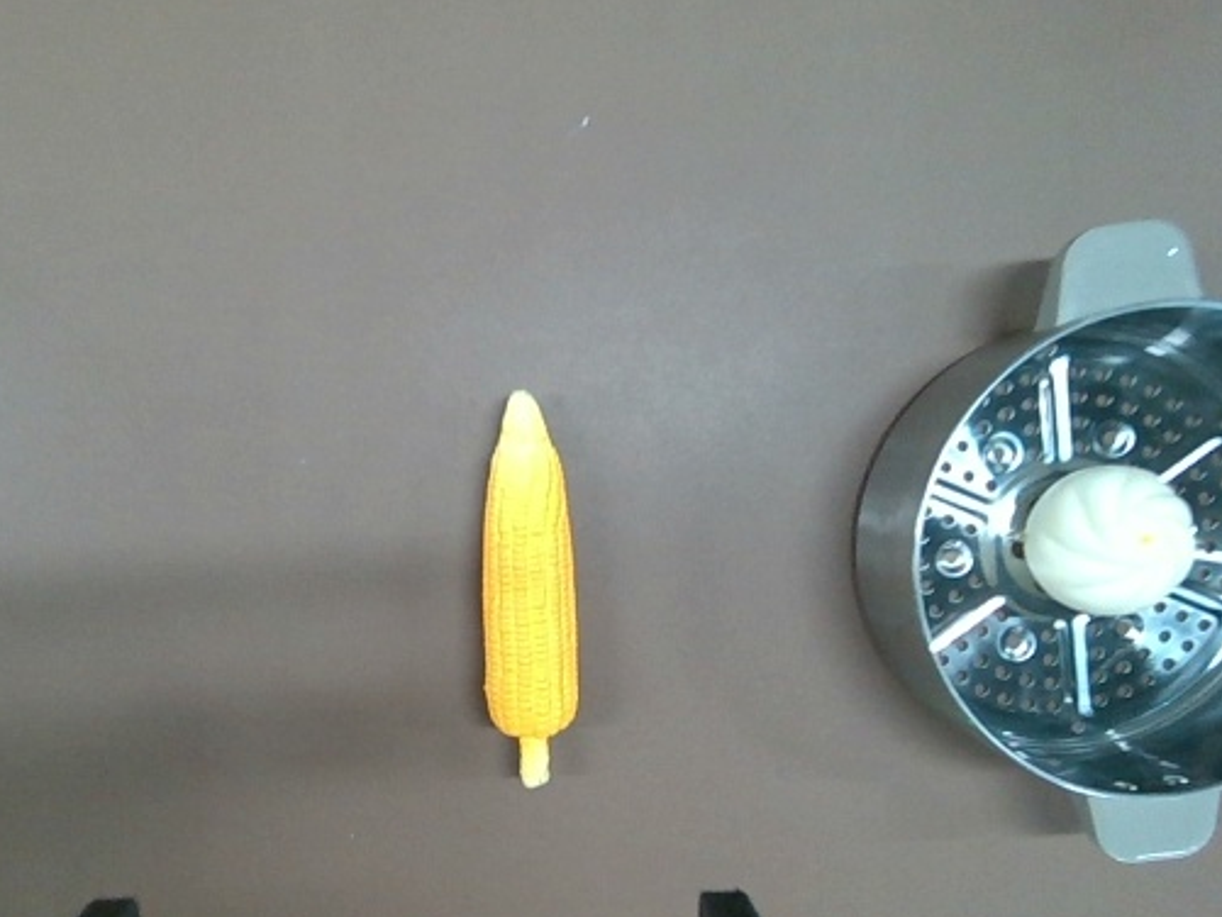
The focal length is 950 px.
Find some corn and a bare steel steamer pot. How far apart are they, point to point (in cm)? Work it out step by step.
Corn: pixel (525, 549), depth ≈ 47.6 cm
Bare steel steamer pot: pixel (1132, 708), depth ≈ 51.7 cm
Difference across the image ≈ 34.9 cm
Depth difference = 51.7 - 47.6 = 4.1 cm
Straight-line distance = √(difference across the image² + depth difference²) = √(34.9² + 4.1²) = 35.1 cm
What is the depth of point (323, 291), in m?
0.502
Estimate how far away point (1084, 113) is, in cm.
48.3
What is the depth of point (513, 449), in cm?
47.9
